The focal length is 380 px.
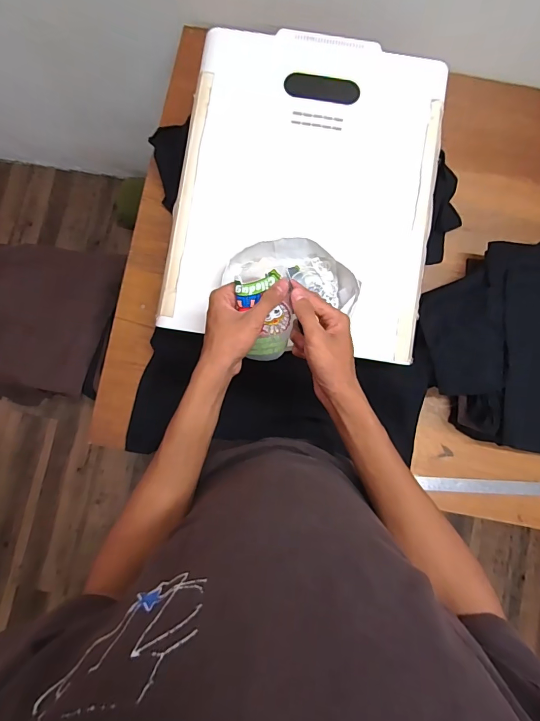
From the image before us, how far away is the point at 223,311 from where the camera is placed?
1.446 feet

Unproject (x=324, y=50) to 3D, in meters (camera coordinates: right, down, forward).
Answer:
(0.089, -0.507, 0.626)

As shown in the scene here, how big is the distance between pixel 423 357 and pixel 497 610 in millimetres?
407

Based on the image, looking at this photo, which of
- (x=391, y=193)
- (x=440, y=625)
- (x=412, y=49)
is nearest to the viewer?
(x=440, y=625)

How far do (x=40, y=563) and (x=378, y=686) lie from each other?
5.492 feet

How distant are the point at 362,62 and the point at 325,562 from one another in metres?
0.73

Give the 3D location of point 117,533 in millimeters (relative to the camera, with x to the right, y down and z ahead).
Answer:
(-154, 174, 386)

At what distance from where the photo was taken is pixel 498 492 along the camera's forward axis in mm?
749

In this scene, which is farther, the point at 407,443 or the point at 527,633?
the point at 527,633

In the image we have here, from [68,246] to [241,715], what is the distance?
5.747 ft

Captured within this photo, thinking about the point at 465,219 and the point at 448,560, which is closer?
the point at 448,560

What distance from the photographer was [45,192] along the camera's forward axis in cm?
162.0

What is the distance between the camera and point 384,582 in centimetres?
27.4

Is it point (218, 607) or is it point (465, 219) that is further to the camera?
point (465, 219)

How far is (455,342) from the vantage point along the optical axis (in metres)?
0.69

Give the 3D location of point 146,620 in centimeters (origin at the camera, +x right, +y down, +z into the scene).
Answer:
(-7.2, 15.1, 22.3)

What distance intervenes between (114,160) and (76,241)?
376mm

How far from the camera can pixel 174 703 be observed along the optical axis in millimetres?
180

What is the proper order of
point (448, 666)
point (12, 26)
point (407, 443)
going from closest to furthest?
1. point (448, 666)
2. point (407, 443)
3. point (12, 26)

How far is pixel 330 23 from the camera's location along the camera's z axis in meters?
0.94

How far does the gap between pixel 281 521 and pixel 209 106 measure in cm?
62.7

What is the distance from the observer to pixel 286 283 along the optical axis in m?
0.45

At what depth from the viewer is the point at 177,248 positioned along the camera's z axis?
1.979 feet
